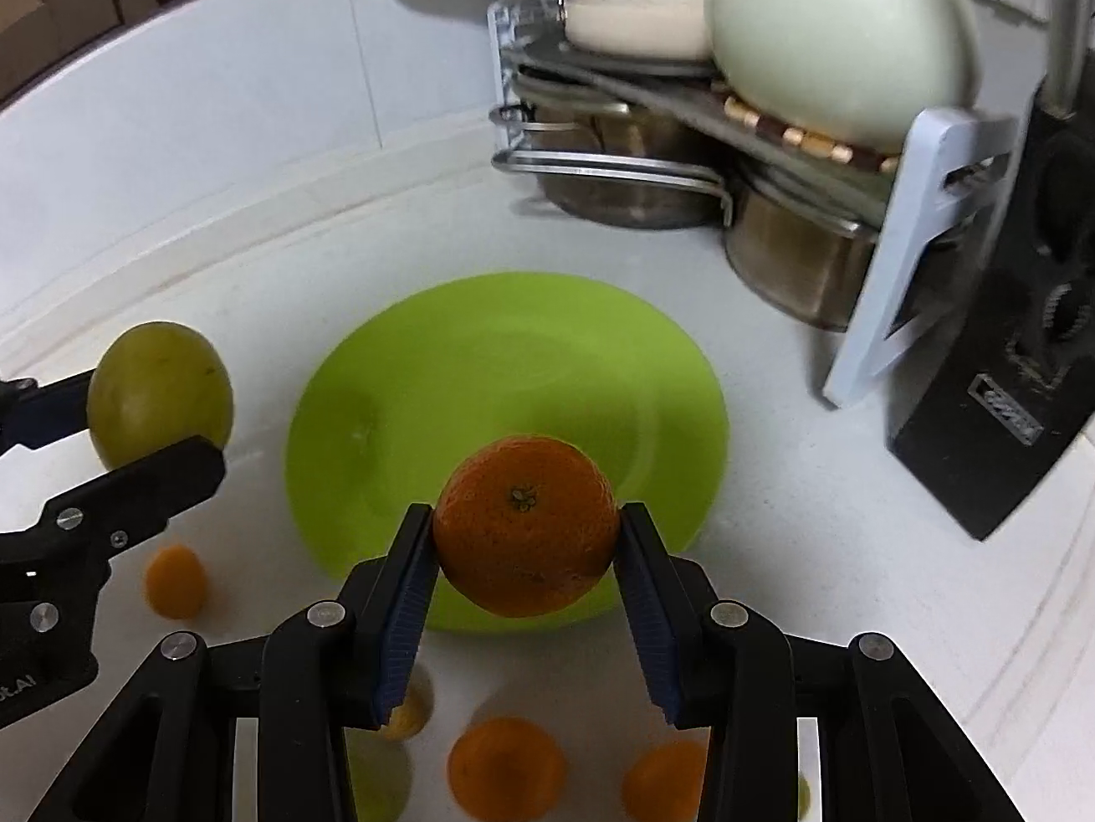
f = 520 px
Width-wise, the orange at column 525, row 528 comes in at 1.6 inches.
Checking the green plate against the orange at column 525, row 528, the farther from the camera turns out to be the green plate.
The distance between the lens and the yellowish fruit at column 158, row 388 is 4.3 inches.
The orange at column 525, row 528 and the yellowish fruit at column 158, row 388 are 3.9 inches apart.
